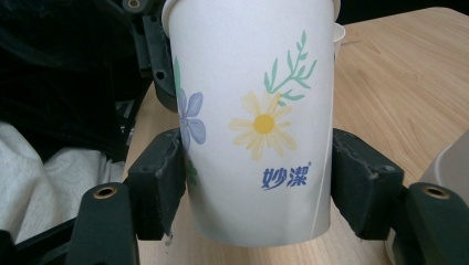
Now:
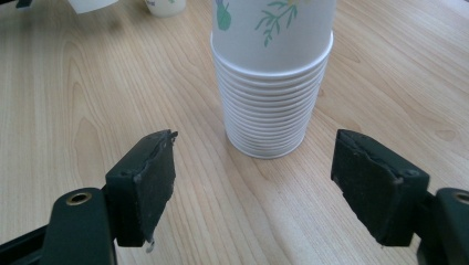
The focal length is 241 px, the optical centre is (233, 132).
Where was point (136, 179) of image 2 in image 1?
on the gripper
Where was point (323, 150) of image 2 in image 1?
out of view
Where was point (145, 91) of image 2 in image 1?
hidden
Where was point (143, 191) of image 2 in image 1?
on the gripper
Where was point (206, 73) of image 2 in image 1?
hidden
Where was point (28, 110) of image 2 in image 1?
hidden
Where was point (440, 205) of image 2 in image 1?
on the gripper
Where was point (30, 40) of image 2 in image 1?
hidden
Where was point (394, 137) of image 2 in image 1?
out of view
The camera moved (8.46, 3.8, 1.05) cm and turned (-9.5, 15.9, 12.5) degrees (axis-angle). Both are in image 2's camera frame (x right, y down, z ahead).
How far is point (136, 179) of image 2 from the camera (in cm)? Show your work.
Same point in image 1: it moves with the camera, so can't triangulate
Depth by eye ~ 6.5 cm
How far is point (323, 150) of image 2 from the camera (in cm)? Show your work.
Same point in image 1: out of view, so can't triangulate
Depth by eye ~ 20.3 cm
